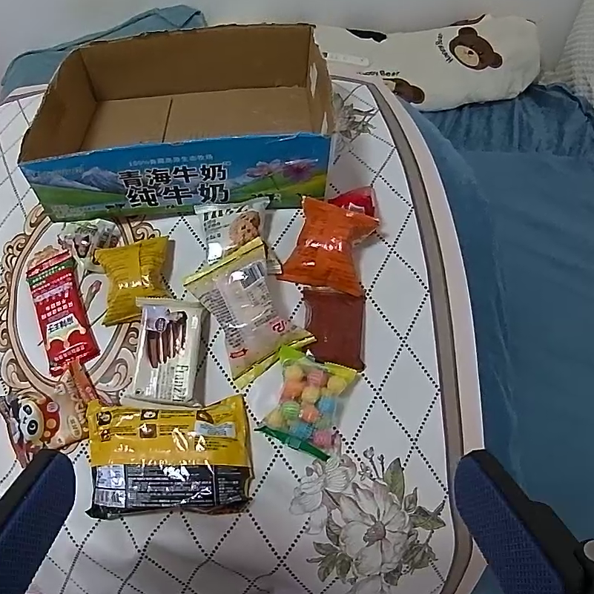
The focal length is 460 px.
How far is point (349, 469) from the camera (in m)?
0.374
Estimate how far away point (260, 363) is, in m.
0.410
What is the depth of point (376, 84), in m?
0.655
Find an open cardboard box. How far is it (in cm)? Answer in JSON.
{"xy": [179, 174], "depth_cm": 41.8}
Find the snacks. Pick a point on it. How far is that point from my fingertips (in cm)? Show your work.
Where the fingertips would meet: at (271, 446), depth ≈ 12.9 cm
Snacks: at (194, 337), depth ≈ 41.4 cm
Ahead = object depth - fingertip depth = 41.4 - 12.9 = 28.5 cm
Right of the fingertips ≈ -6.7 cm
Down from the fingertips ≈ -2.0 cm
Total distance = √(ahead² + right² + down²) = √(28.5² + (-6.7)² + (-2.0)²) = 29.3 cm
